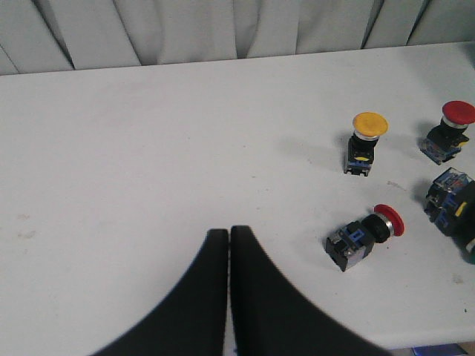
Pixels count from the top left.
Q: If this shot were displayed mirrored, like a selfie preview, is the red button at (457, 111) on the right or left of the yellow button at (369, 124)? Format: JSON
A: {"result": "left"}
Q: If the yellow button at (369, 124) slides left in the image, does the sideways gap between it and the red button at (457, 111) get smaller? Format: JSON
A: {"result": "no"}
